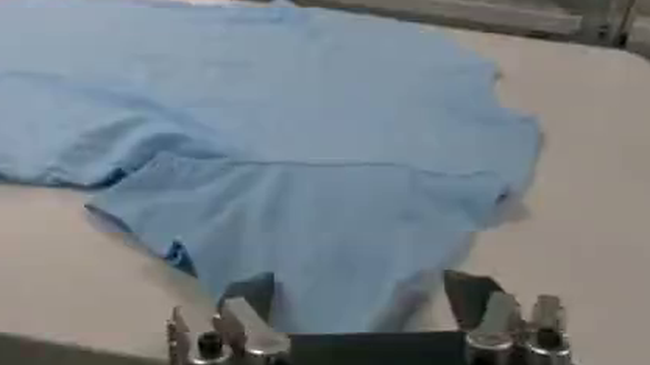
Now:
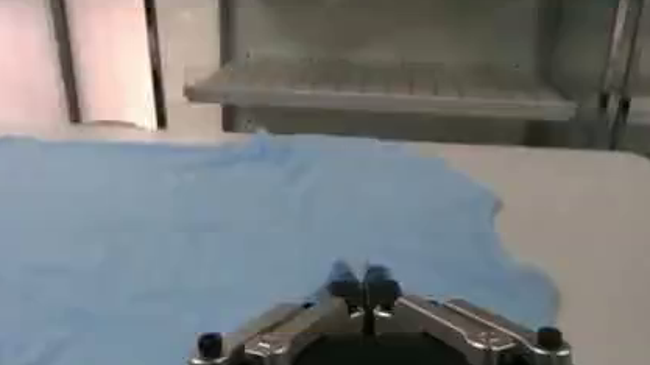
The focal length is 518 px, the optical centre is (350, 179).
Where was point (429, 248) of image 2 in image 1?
[434, 97]
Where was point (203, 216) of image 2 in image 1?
[230, 57]
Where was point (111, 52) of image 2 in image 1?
out of view
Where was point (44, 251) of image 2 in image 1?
[90, 69]
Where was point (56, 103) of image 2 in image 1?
out of view
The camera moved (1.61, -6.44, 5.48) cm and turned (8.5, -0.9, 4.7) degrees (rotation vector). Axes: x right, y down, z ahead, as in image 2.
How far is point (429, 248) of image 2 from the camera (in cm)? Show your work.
Match in image 1: (434, 97)
Lens distortion: small
With the camera's turn undone = (434, 97) rotated by (-8.5, 0.9, -4.7) degrees = (437, 167)
Shift in y = 167 - 248 = -81 px
Pixels from centre = 167 - 179 = -12 px
Depth = (focal length * move down - pixels from centre * move ahead) / shift = (518 * (-6.44) - (-12) * 5.48) / (-81) = (-3335.92 - (-65.76)) / (-81) = -3270.16 / (-81) = 40.4 cm
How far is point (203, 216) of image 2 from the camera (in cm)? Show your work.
Match in image 1: (230, 57)
Lens distortion: small
With the camera's turn undone = (230, 57) rotated by (-8.5, 0.9, -4.7) degrees = (235, 146)
Shift in y = 146 - 216 = -70 px
Pixels from centre = 146 - 179 = -33 px
Depth = (focal length * move down - pixels from centre * move ahead) / shift = (518 * (-6.44) - (-33) * 5.48) / (-70) = (-3335.92 - (-180.84)) / (-70) = -3155.08 / (-70) = 45.1 cm
